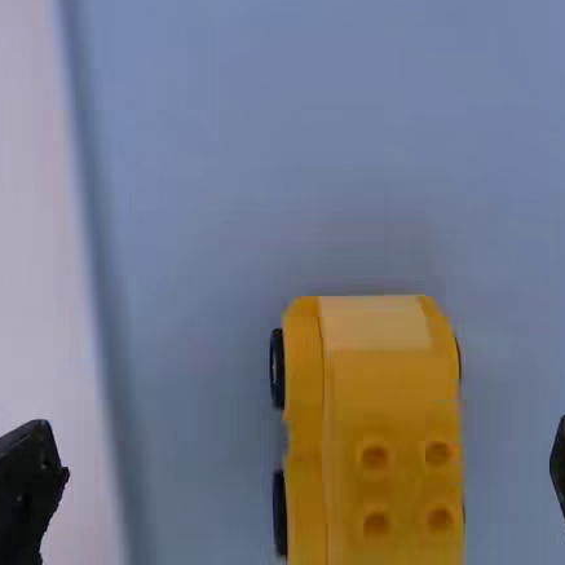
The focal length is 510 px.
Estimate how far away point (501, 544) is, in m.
0.183
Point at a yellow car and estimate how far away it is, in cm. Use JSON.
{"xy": [387, 384], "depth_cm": 13.0}
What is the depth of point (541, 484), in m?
0.186
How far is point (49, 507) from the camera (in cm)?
9.3
